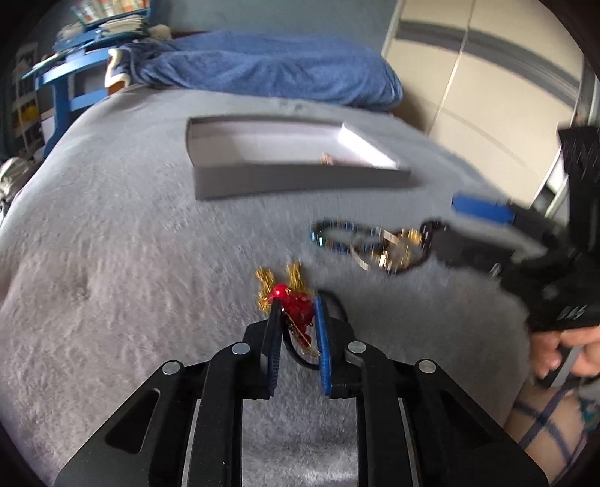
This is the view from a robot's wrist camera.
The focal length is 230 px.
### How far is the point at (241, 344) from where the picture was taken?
7.7cm

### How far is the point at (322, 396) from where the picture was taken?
10.2cm

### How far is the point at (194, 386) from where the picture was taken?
6.0cm

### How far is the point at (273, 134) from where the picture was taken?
35.6cm

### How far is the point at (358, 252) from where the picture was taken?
19.1cm

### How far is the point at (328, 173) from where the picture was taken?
23.6cm

